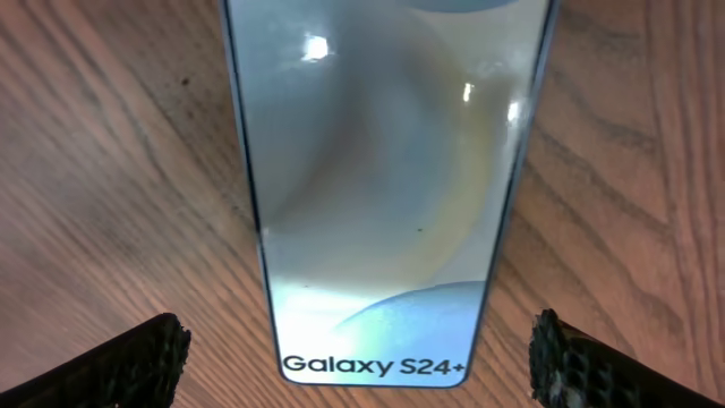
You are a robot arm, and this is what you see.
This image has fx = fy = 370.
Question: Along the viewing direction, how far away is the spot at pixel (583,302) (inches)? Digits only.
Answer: 5.3

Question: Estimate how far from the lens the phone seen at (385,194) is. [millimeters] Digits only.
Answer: 104

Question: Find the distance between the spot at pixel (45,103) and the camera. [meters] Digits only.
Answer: 0.102

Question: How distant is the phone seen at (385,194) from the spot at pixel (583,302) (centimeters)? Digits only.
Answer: 9.1

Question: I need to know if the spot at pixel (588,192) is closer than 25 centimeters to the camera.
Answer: Yes

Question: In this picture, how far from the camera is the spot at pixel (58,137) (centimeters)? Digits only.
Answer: 10.7

